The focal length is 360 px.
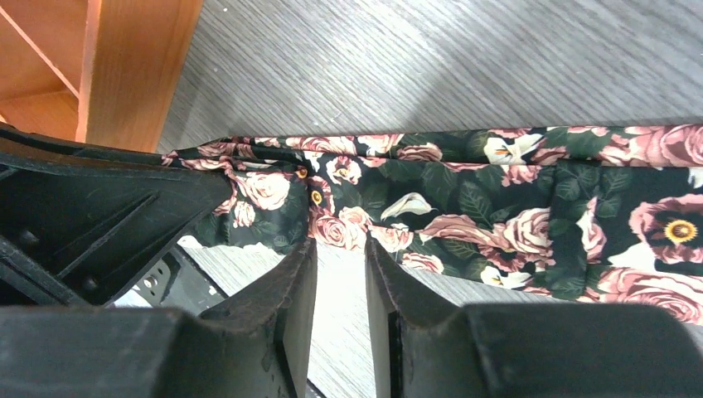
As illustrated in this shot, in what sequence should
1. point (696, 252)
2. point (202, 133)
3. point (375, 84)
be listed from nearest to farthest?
point (696, 252) → point (375, 84) → point (202, 133)

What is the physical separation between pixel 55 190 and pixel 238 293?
96 millimetres

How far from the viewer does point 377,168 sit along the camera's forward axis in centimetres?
15.0

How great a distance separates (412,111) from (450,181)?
3.2cm

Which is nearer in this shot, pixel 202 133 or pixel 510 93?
pixel 510 93

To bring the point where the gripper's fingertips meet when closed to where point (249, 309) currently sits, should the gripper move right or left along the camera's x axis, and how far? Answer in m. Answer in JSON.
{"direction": "left", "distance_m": 0.018}

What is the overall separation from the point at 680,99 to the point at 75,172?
19.8 cm

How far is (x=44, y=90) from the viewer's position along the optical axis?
24.3 cm

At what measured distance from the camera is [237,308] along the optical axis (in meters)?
0.076

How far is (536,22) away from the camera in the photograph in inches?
4.35

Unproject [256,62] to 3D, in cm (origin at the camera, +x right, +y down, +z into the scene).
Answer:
(-4.3, -6.7, 16.9)

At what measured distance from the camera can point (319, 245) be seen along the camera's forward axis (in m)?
0.199

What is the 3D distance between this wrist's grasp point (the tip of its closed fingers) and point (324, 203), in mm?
32

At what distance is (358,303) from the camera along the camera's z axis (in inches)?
8.06

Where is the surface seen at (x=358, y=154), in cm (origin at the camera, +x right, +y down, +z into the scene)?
(0.5, -2.2, 15.8)

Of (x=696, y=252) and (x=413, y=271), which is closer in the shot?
(x=696, y=252)

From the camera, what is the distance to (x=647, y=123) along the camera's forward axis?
0.107 meters

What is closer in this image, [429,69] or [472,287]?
[429,69]

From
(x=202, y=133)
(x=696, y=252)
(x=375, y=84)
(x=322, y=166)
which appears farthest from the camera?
(x=202, y=133)

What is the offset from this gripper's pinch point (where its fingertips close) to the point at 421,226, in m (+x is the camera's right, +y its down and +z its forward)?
(0.034, -0.008, -0.001)

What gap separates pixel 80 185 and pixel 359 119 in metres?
0.113

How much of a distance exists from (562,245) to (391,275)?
2.53 inches

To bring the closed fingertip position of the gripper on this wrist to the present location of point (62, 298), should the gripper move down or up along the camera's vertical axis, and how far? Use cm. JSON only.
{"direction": "down", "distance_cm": 1.8}

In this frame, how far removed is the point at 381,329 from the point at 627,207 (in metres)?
0.088

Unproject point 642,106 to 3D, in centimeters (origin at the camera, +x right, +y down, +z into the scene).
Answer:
(8.9, -2.9, 10.6)

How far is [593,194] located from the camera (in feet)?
0.368

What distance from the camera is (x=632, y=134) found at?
10.7 centimetres
